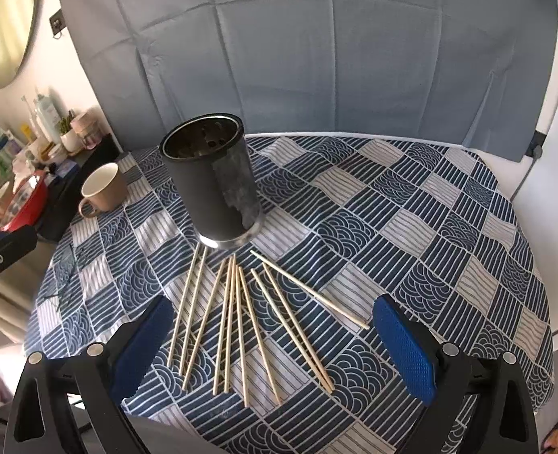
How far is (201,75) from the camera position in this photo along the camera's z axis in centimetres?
42.6

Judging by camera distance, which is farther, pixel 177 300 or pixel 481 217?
pixel 481 217

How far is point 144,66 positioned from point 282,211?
44.3 centimetres

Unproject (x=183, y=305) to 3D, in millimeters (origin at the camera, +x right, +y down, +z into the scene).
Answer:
(-131, 108, 312)

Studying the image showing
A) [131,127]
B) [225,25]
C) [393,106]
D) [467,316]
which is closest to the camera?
[467,316]

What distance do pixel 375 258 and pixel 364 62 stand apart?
358mm

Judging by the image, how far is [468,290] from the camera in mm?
281

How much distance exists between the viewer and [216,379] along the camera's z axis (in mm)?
248

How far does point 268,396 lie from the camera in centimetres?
23.5

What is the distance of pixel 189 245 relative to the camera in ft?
1.23

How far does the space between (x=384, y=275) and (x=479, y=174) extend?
38.8 centimetres

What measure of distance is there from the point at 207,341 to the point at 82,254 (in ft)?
1.07

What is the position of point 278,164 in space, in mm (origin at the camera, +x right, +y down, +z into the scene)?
(-1, -123, 479)

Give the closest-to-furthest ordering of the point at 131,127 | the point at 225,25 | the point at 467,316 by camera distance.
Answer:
the point at 467,316 → the point at 225,25 → the point at 131,127

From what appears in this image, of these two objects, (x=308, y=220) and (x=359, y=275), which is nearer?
(x=359, y=275)

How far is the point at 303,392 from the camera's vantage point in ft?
0.77

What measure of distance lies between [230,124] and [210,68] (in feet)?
0.75

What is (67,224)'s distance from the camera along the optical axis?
0.43 metres

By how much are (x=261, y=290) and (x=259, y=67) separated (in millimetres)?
404

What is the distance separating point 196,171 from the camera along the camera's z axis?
25.7 cm

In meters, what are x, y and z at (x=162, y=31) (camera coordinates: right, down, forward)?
(-0.227, -0.391, 0.338)

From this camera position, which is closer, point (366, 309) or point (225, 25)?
point (366, 309)

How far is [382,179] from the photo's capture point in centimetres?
43.3
